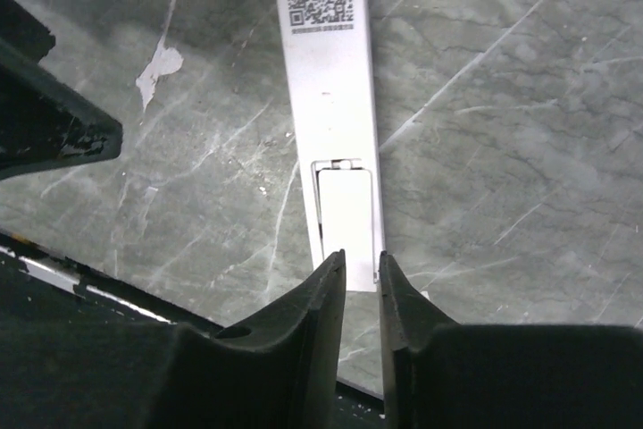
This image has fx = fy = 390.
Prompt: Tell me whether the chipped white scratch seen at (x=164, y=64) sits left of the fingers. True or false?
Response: true

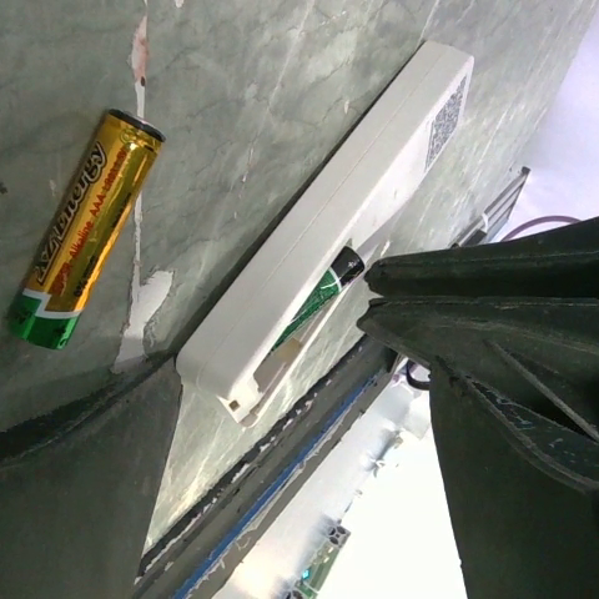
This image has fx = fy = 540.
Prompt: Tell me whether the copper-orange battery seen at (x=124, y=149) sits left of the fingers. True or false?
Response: true

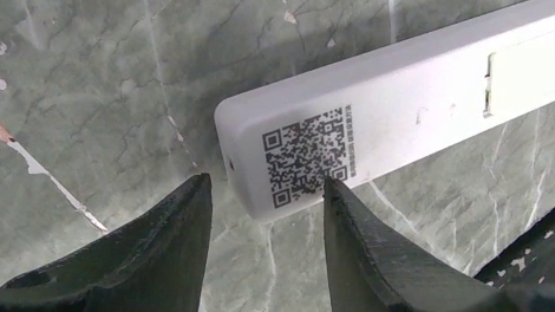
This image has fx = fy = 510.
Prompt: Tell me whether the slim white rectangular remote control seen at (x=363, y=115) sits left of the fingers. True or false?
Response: false

